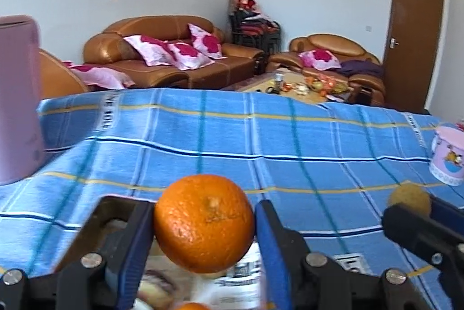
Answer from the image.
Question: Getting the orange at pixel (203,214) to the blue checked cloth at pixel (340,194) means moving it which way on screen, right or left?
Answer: Right.

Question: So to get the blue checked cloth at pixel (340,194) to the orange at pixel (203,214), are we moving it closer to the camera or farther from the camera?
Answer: Closer.

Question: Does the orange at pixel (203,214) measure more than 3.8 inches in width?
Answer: No.

